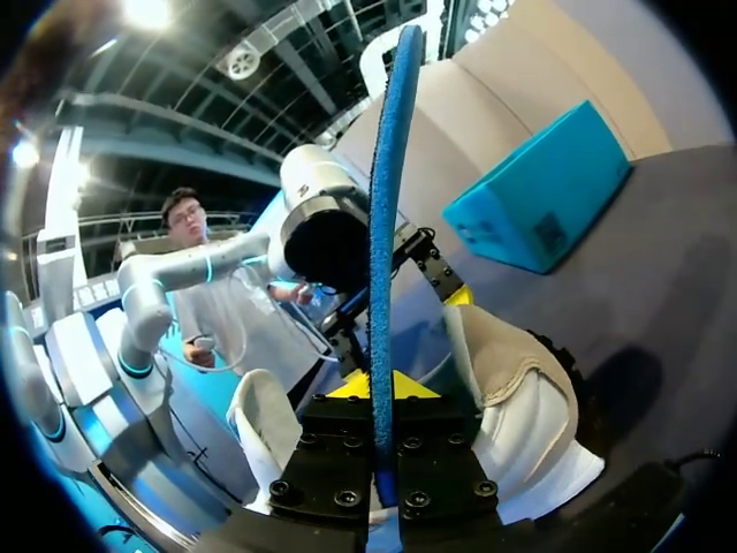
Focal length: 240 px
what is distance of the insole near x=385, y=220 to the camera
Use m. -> 0.072m
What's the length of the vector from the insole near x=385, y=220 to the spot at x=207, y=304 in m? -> 0.913m
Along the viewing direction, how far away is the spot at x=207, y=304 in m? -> 0.711m
